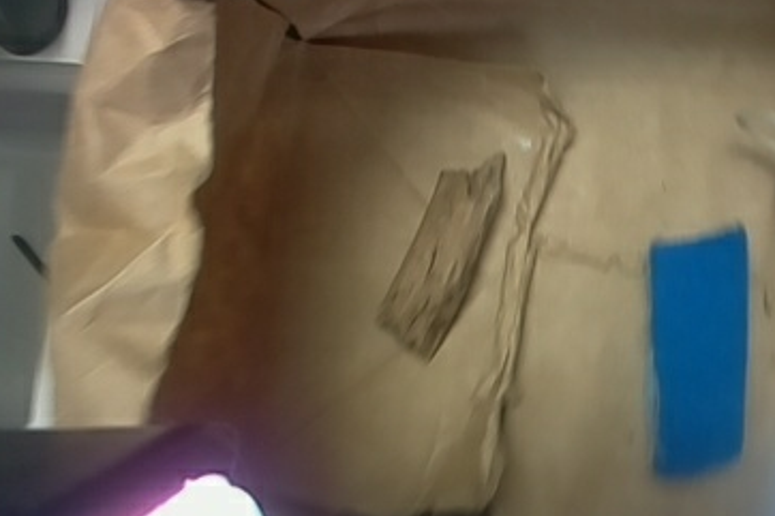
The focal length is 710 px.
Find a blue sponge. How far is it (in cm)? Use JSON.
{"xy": [698, 277], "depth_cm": 20.6}
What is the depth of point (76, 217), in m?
0.137
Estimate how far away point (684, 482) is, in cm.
20.9
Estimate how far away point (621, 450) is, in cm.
21.4
